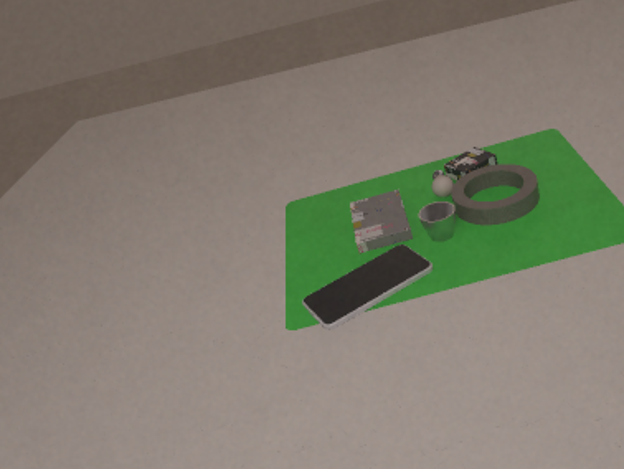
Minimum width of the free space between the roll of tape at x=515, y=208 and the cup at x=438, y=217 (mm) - 16 mm
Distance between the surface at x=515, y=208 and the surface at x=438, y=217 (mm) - 96 mm
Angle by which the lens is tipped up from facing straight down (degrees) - 60 deg
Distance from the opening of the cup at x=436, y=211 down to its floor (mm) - 28 mm
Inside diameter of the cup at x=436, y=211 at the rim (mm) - 42 mm
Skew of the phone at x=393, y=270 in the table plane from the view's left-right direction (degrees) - 27 deg
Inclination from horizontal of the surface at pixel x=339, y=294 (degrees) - 0 deg
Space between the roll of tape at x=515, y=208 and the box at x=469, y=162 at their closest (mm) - 11 mm
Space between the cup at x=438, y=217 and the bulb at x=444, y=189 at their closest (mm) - 59 mm
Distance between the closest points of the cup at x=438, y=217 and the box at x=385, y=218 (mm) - 17 mm
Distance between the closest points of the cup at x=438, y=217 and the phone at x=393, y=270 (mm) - 29 mm
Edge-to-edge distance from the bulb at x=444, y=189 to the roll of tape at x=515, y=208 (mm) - 7 mm
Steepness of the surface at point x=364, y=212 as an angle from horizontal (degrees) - 0 deg
